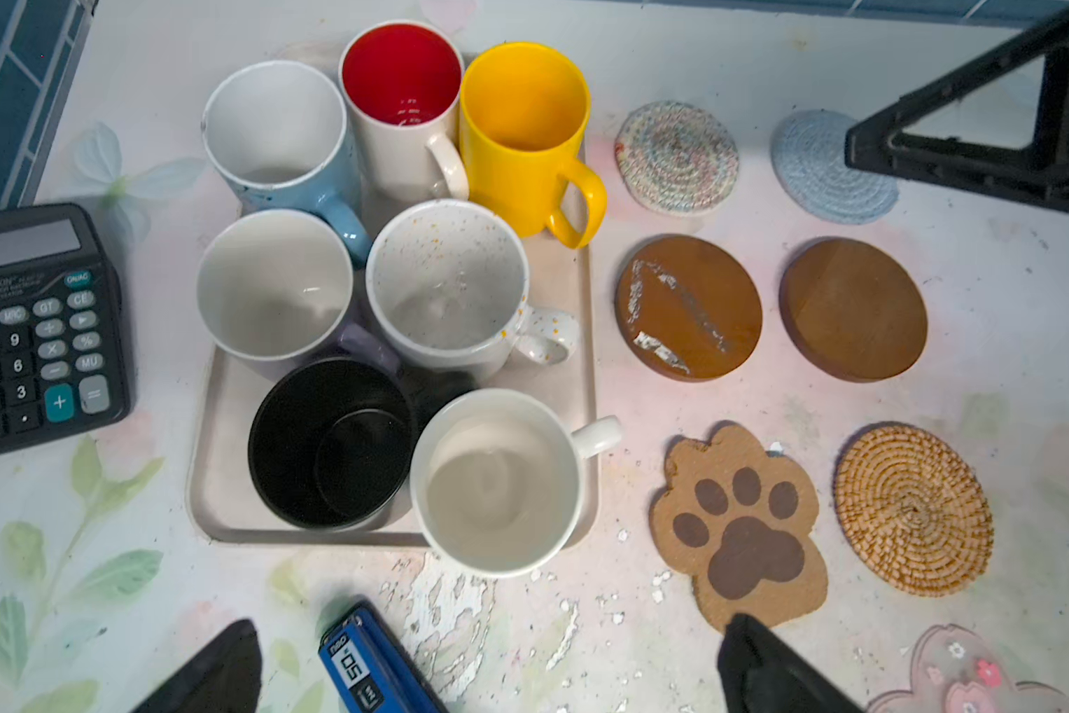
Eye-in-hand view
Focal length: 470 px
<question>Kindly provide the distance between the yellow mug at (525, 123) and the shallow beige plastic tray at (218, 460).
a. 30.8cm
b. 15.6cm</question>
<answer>a</answer>
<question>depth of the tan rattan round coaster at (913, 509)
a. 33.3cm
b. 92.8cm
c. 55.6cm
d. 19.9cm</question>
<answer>a</answer>
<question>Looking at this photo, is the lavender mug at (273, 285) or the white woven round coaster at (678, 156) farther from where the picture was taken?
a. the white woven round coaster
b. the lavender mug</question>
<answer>a</answer>
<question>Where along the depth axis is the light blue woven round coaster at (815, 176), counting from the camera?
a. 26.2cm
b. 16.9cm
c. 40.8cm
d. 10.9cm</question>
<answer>c</answer>
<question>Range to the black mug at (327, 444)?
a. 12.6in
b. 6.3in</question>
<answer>a</answer>
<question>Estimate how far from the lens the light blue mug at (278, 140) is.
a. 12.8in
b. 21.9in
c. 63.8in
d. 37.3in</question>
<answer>a</answer>
